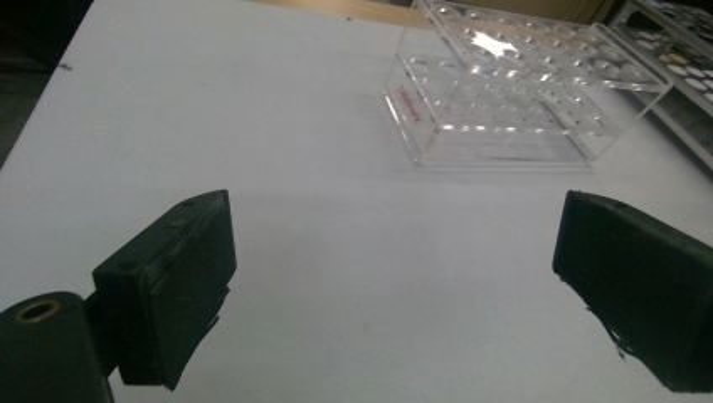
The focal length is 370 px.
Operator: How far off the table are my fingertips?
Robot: Roughly 69 mm.
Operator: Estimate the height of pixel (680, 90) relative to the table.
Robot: Roughly 37 mm.
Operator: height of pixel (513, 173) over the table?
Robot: Roughly 0 mm.
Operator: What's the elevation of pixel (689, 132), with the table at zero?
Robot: Roughly 19 mm.
